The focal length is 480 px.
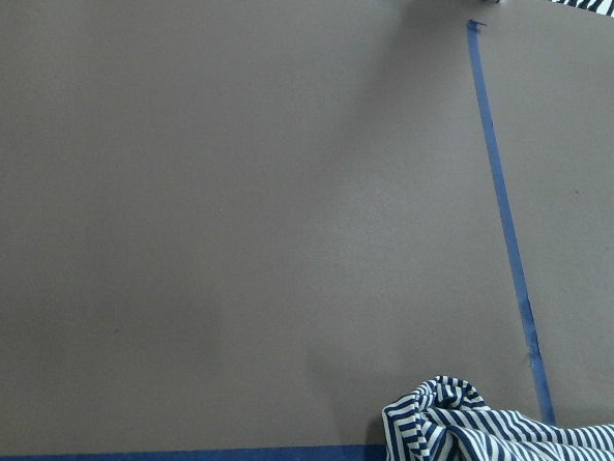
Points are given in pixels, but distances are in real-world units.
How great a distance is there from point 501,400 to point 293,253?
0.160 m

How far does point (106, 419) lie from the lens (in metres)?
0.242

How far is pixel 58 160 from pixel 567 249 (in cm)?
35.9

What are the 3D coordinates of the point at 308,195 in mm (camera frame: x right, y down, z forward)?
(1, -23, 322)

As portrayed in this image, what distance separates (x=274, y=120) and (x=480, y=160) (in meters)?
0.163

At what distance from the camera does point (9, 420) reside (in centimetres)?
23.0

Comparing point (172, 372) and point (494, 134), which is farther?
point (494, 134)

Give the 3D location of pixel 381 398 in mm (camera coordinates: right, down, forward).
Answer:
(44, 99, 282)

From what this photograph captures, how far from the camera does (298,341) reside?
28.3 centimetres

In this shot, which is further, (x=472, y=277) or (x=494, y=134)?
(x=494, y=134)

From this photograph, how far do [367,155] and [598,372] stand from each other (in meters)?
0.220

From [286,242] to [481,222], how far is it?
14.9 centimetres

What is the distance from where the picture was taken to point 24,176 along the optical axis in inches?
10.91

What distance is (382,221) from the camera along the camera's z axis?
1.078ft

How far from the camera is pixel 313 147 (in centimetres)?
33.8

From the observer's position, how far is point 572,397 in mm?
317

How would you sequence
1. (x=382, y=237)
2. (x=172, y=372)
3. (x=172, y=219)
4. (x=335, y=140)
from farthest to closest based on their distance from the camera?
(x=335, y=140)
(x=382, y=237)
(x=172, y=219)
(x=172, y=372)

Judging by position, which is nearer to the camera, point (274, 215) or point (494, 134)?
point (274, 215)

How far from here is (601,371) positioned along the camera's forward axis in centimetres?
33.1

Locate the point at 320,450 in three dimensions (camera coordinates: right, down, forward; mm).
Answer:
(7, 121, 263)

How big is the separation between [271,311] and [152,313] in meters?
0.068

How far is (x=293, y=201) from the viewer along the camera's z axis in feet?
1.042

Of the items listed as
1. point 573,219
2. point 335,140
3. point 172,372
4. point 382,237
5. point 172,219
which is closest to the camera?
point 172,372
